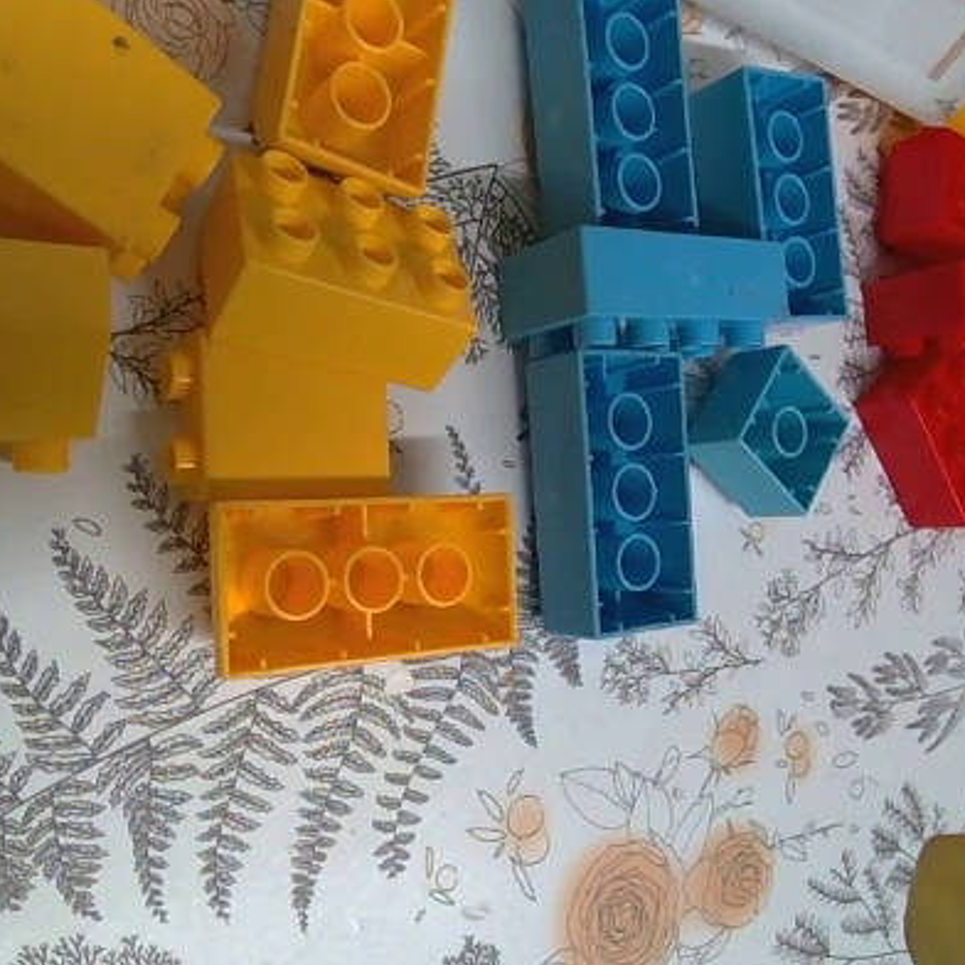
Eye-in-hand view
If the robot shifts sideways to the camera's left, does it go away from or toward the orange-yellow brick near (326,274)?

Toward

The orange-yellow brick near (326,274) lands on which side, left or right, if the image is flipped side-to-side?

Right

